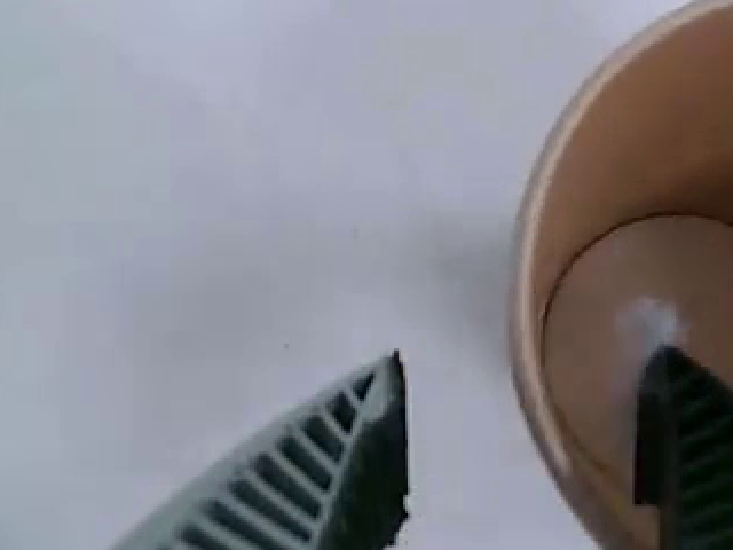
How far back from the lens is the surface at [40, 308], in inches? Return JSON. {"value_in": 8.3}
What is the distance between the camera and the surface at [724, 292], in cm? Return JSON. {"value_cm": 19.6}
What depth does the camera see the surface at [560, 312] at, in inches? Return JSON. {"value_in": 7.8}
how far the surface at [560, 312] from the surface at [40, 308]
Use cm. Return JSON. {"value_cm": 10.2}
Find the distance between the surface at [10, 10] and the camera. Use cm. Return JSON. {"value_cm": 22.0}
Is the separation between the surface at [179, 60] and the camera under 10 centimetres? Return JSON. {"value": false}
